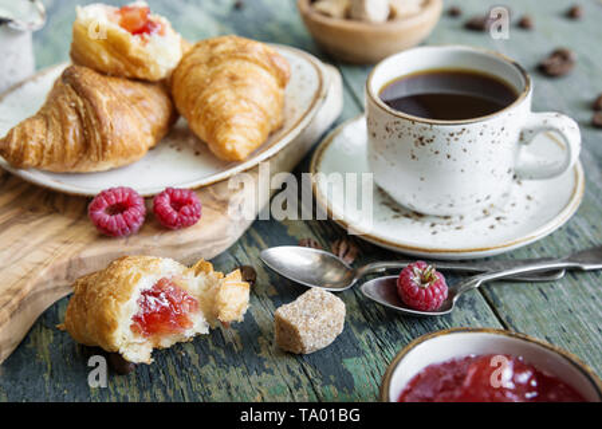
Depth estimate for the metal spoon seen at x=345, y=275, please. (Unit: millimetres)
436mm
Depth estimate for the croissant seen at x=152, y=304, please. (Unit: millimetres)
401mm
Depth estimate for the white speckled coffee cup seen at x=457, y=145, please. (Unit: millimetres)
427mm
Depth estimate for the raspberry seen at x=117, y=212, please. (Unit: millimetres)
453mm
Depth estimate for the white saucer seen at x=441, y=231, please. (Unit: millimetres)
448mm
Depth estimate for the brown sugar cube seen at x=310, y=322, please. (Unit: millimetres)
397mm
